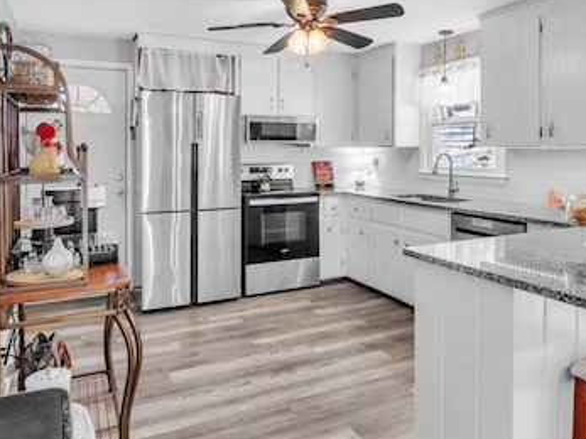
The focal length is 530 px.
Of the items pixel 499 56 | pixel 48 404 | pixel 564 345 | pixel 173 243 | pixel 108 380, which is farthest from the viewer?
pixel 173 243

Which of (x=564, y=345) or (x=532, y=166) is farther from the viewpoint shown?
(x=532, y=166)

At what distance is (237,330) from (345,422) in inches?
63.7

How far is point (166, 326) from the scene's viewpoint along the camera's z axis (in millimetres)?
4224

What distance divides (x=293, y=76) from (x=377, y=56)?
862mm

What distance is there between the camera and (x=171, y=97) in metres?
4.61

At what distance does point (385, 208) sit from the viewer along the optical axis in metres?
4.81

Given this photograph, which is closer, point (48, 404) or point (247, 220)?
point (48, 404)

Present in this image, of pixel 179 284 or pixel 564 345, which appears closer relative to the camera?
pixel 564 345

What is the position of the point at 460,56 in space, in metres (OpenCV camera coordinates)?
(1.48, -1.44, 4.63)

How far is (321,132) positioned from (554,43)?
2.54m

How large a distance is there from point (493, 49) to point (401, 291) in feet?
6.87

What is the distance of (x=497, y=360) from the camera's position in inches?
69.1

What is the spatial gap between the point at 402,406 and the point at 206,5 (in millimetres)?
2963

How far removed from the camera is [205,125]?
4745 mm

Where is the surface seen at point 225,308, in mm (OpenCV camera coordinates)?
(-589, 781, 4695)

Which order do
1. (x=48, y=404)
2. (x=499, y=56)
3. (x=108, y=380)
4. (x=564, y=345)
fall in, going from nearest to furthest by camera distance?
1. (x=48, y=404)
2. (x=564, y=345)
3. (x=108, y=380)
4. (x=499, y=56)

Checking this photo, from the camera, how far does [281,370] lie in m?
3.29

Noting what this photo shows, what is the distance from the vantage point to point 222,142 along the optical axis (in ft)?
15.8

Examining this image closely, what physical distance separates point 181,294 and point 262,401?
2.04 m

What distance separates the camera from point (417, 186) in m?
5.30

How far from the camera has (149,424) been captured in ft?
8.73

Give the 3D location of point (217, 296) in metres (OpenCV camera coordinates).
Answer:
(-0.68, 0.70, 4.85)
